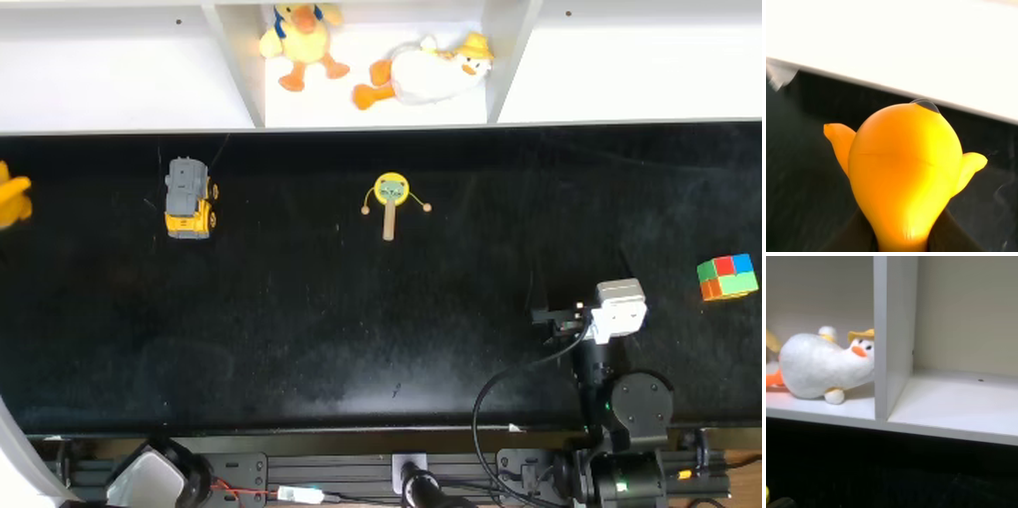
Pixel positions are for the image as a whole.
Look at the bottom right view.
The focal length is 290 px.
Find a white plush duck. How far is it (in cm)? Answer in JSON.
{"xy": [824, 364], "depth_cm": 31.5}
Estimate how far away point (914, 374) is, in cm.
44.4
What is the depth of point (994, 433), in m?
0.309
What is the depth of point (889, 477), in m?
0.375
